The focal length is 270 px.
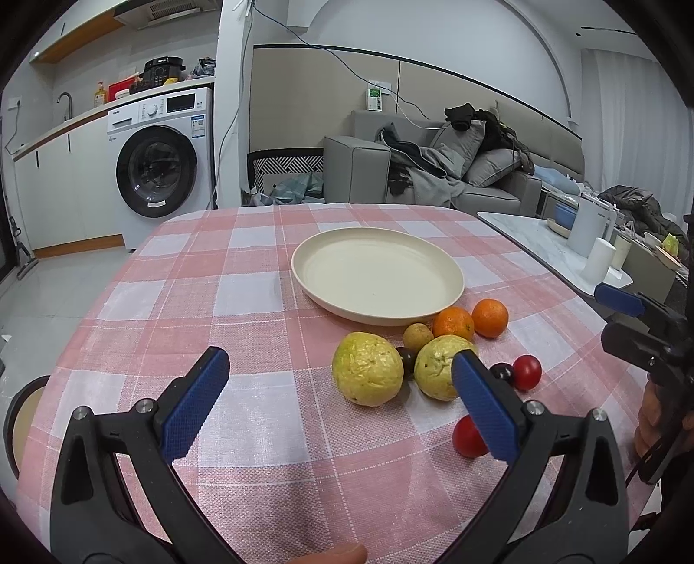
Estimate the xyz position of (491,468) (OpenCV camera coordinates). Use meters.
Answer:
(0.102, 0.133, 0.121)

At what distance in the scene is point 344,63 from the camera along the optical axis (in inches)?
55.42

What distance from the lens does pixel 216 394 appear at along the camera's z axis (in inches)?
3.63

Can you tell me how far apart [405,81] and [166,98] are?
1560 mm

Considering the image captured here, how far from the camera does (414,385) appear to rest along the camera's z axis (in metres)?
0.189

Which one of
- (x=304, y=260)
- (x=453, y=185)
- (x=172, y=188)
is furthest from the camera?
(x=453, y=185)

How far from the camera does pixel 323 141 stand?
1653 mm

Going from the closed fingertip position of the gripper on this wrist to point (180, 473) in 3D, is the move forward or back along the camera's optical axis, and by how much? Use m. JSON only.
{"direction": "back", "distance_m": 0.023}

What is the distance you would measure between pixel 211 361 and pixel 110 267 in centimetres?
158.4

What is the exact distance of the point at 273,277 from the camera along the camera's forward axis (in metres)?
0.305

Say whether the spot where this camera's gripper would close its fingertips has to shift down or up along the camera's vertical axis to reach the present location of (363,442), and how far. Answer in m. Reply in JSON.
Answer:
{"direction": "down", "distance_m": 0.076}

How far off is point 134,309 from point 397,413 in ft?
0.922

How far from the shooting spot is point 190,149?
3.338 feet

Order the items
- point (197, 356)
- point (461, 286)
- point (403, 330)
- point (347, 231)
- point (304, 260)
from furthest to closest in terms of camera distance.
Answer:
1. point (347, 231)
2. point (304, 260)
3. point (461, 286)
4. point (403, 330)
5. point (197, 356)

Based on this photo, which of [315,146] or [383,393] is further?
[315,146]

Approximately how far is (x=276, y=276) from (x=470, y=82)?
2.304m

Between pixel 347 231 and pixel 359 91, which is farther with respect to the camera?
pixel 359 91

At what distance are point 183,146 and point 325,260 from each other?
1.133 metres

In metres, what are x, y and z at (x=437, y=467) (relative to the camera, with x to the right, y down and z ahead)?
(0.062, 0.125, 0.129)

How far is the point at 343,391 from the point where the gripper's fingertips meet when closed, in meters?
0.052

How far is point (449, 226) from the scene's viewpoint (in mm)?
498

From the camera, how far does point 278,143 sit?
64.17 inches

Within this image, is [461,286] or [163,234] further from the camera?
[163,234]

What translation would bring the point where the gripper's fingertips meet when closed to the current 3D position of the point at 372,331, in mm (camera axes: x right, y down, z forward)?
(30, 20, 111)

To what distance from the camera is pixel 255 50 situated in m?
1.239

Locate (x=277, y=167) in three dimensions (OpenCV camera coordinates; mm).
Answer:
(-426, -708, 1685)

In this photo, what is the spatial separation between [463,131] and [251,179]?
1398 millimetres
